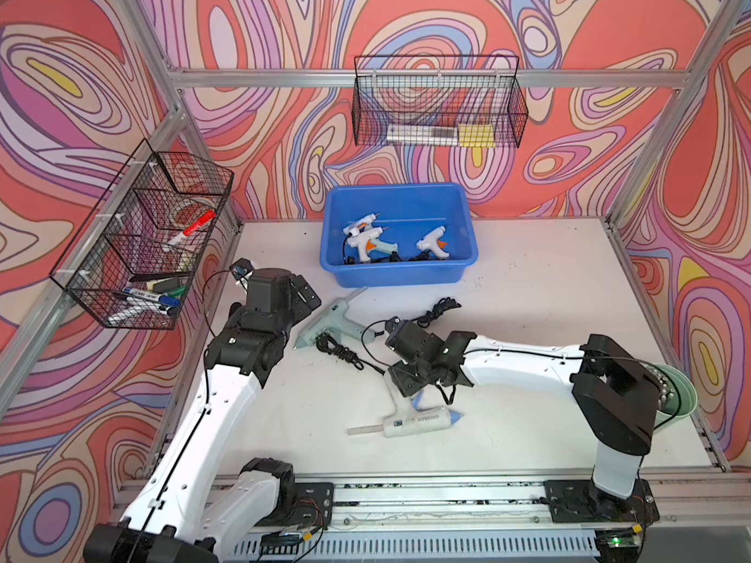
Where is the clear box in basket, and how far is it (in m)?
(396, 135), 0.838 m
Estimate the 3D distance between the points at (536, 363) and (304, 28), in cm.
81.4
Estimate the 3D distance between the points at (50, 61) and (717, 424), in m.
1.43
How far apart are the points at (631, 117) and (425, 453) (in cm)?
94.9
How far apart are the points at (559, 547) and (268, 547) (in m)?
0.53
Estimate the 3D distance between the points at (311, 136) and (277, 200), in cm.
26.0
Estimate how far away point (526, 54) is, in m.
0.91
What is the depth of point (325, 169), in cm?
113.4
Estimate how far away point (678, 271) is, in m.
0.98
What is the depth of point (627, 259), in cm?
119.4
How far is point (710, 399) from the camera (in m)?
0.88
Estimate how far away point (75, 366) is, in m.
0.68
